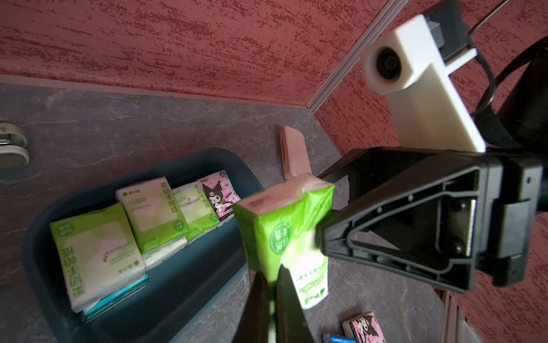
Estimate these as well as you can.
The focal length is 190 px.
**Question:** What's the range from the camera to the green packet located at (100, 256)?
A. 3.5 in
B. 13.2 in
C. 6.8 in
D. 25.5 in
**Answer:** C.

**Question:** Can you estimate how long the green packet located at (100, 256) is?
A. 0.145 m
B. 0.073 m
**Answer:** B.

